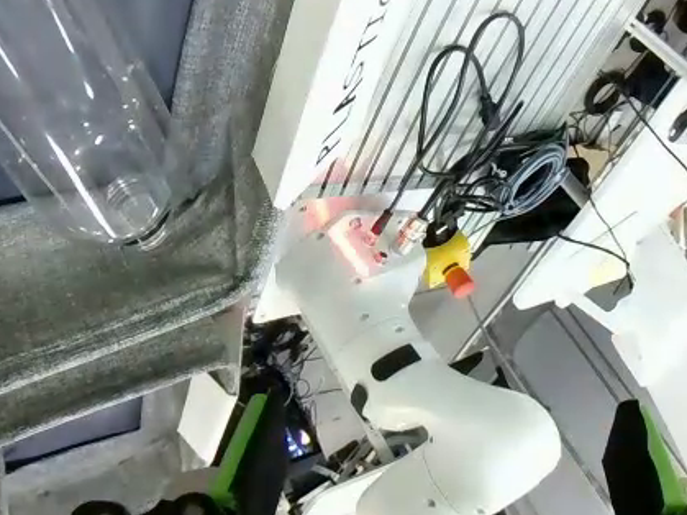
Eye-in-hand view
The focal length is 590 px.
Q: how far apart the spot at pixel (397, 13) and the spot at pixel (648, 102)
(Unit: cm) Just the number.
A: 61.1
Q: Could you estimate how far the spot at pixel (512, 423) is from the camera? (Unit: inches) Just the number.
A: 22.6
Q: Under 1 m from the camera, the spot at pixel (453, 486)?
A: yes
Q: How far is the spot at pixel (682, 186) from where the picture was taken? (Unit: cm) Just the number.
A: 93.1
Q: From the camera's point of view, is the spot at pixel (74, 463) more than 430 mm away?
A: yes
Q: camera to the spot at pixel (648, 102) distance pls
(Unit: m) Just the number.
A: 0.751
